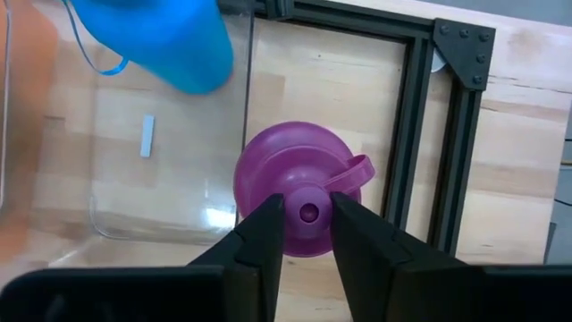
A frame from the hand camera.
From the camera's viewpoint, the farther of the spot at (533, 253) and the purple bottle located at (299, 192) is the spot at (533, 253).
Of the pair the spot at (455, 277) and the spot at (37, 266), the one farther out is the spot at (37, 266).
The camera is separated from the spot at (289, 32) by 28.9 cm.
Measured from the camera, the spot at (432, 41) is 27.5 cm away.
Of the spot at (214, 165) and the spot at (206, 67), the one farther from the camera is the spot at (214, 165).
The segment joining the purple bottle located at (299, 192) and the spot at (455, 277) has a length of 6.5 cm.
